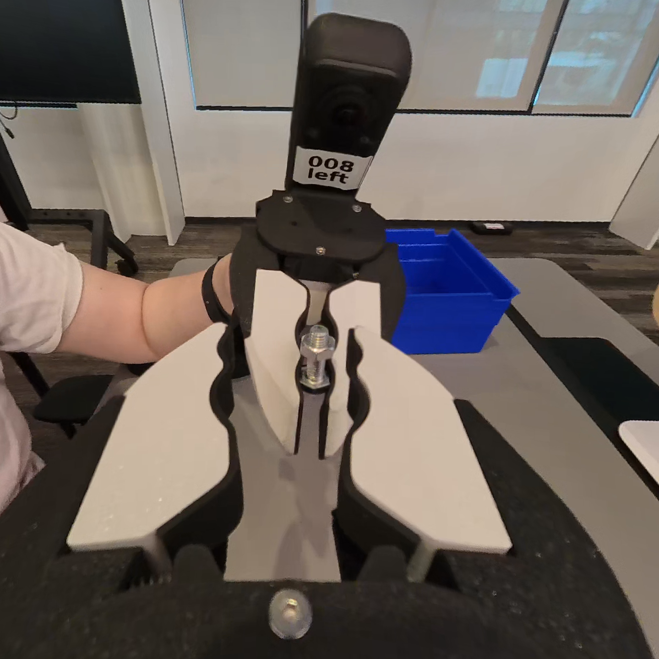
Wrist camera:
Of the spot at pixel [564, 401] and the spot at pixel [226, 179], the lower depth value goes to the spot at pixel [564, 401].
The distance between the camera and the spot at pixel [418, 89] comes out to 8.7 feet.
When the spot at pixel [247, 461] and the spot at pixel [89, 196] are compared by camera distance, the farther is the spot at pixel [89, 196].
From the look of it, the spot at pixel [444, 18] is 8.1 feet from the camera.
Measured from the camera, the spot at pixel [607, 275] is 8.4 feet away.
